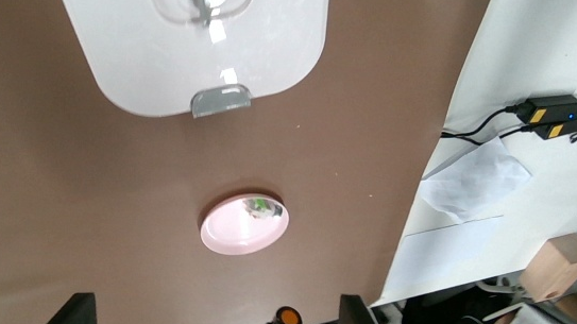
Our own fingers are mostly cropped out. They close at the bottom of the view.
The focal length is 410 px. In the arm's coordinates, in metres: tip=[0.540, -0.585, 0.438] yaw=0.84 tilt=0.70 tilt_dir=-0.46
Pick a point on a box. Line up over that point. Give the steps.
Box: at (112, 29)
Going straight down, the gripper lands at: (158, 17)
Gap right in the image ≈ -0.041 m
Gap up in the image ≈ -0.006 m
Image right, in the arm's axes = (cos(yaw), sin(yaw)) = (cos(0.84), sin(0.84)) = (0.667, 0.745)
Image up, in the arm's axes = (-sin(yaw), cos(yaw)) = (-0.745, 0.667)
Move = gap right × image right + gap up × image up = -0.041 × (0.667, 0.745) + (-0.006) × (-0.745, 0.667) = (-0.023, -0.035) m
New position = tip + move = (0.540, -0.585) + (-0.023, -0.035) = (0.517, -0.620) m
Length of the move = √((-0.023)² + (-0.035)²) = 0.042 m
Lined up to begin with (within 0.02 m)? 0.042 ≥ 0.02, so no
